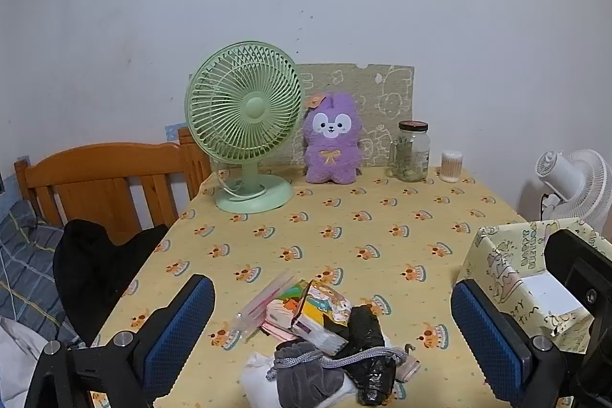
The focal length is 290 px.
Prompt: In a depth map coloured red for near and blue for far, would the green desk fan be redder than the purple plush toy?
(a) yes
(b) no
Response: (a)

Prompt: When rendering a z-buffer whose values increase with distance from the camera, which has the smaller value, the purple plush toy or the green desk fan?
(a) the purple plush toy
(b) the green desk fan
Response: (b)

